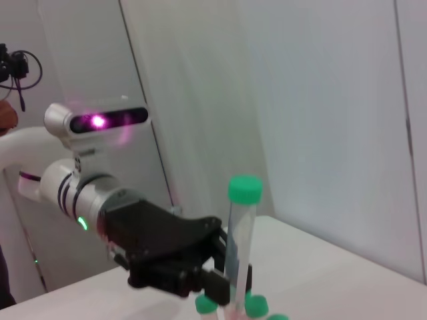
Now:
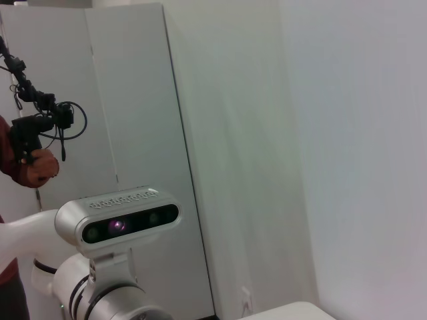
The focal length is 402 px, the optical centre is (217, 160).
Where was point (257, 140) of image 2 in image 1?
[212, 82]
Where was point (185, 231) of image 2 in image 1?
[150, 179]
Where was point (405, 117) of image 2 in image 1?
[336, 37]
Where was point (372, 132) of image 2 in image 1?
[310, 54]
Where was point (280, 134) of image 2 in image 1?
[234, 73]
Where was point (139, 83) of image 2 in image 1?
[90, 33]
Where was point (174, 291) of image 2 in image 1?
hidden
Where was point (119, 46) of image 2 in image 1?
out of view
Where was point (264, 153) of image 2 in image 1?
[220, 94]
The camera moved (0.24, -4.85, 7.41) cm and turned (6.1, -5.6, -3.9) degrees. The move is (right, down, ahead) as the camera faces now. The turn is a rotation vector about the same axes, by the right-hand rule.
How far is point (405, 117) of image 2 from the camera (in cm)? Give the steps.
Match in image 1: (336, 37)
Lens distortion: small
With the camera's turn undone = (336, 37) rotated by (-6.1, 5.6, 3.9) degrees = (383, 89)
Disparity in y = 89 - 117 = -28 px
Pixels from centre = 89 - 160 = -71 px
Depth = (focal length · move down - pixels from centre · move ahead) / disparity = (402 · (-4.85) - (-71) · 7.41) / (-28) = (-1949.7 - (-526.11)) / (-28) = -1423.59 / (-28) = 50.8 cm
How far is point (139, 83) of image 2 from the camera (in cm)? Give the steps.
Match in image 1: (90, 33)
Lens distortion: small
With the camera's turn undone = (90, 33) rotated by (-6.1, 5.6, 3.9) degrees = (142, 75)
Disparity in y = 75 - 83 = -8 px, too small to triangulate
Depth by eye ≈ 184.4 cm
